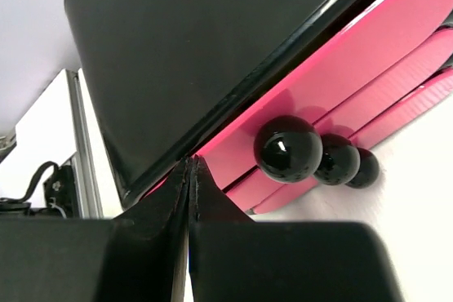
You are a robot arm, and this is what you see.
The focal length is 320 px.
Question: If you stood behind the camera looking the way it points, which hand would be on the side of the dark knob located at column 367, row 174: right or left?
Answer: right

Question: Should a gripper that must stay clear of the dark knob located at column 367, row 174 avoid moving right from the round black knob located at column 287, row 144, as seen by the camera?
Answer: yes

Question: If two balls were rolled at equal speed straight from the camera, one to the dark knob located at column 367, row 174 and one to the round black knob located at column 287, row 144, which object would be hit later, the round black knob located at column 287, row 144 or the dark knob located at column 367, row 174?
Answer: the dark knob

